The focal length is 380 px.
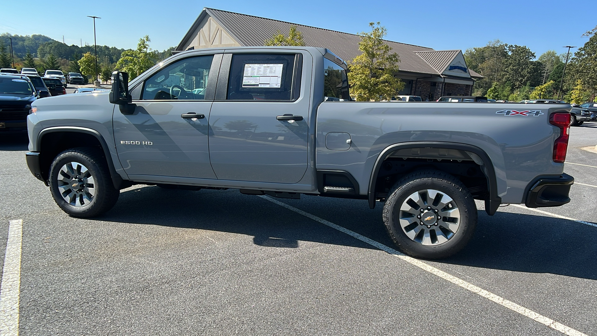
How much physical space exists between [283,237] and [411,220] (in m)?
1.41

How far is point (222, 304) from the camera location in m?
2.86

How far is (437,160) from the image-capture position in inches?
156

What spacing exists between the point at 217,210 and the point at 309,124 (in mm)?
2145

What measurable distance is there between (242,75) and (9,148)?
8.82 meters

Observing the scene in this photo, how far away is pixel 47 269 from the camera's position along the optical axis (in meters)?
3.33

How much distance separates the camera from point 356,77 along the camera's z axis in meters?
18.8

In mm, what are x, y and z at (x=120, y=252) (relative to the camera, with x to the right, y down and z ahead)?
(-1765, 842, 3725)

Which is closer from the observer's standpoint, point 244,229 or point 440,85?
point 244,229

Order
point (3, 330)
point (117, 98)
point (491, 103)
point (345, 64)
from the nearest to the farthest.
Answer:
point (3, 330)
point (491, 103)
point (117, 98)
point (345, 64)

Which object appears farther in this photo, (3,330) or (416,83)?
(416,83)

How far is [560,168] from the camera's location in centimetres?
338

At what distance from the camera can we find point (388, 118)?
11.8 ft

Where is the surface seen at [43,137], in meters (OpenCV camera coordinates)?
(-3.17, -0.38, 4.66)

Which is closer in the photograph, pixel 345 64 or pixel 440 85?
pixel 345 64

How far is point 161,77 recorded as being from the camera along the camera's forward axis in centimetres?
432

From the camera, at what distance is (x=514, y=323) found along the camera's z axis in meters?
2.71

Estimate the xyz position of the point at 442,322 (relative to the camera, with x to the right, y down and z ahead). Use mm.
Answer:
(1032, 1107, 2686)

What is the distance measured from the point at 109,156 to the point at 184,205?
1325 millimetres

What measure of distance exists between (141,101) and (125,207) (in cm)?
170

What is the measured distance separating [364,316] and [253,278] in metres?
1.03

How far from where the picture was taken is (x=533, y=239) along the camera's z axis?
440 cm

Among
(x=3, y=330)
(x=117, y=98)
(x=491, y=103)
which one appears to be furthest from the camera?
(x=117, y=98)
